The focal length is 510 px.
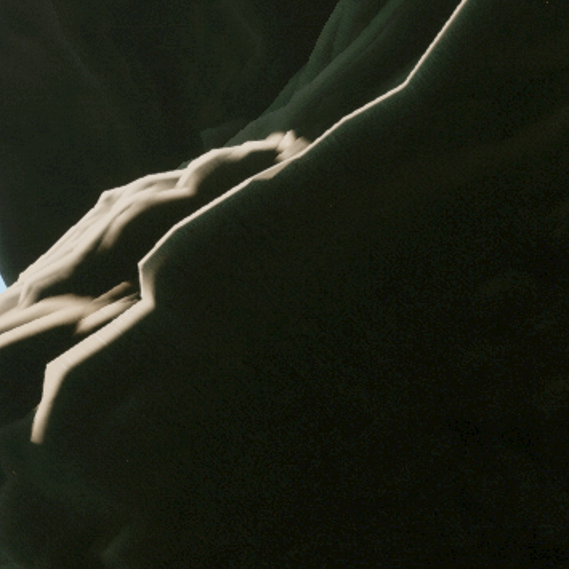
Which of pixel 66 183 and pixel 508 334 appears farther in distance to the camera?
pixel 66 183

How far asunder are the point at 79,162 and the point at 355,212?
21847mm

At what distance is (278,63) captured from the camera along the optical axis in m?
20.4

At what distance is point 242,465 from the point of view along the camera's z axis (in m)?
5.60

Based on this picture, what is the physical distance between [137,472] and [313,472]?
6.38ft

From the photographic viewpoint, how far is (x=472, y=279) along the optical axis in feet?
19.0

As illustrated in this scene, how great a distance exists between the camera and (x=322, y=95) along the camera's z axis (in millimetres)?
9195

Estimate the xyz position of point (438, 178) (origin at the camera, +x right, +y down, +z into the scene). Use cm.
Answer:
(163, -106, 544)

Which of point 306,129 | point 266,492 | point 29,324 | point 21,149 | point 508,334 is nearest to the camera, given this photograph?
point 266,492

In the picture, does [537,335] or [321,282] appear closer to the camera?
[321,282]

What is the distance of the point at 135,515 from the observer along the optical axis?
5719 millimetres

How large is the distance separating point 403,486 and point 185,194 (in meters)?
5.39

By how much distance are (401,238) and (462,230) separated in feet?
2.42

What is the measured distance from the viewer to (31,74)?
23900 millimetres

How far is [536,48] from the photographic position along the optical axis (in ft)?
15.8

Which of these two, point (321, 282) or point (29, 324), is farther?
point (29, 324)

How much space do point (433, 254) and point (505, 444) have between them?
2.94 meters

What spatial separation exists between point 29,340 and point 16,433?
1282 millimetres

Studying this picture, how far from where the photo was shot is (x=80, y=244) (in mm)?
8387

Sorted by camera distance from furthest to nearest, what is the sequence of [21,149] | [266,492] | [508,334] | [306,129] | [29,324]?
[21,149] → [306,129] → [29,324] → [508,334] → [266,492]

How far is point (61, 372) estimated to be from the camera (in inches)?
238

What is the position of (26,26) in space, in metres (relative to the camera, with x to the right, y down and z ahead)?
(-9.81, -9.68, 23.27)

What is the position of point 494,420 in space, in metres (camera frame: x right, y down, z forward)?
(2.80, 1.82, 6.36)
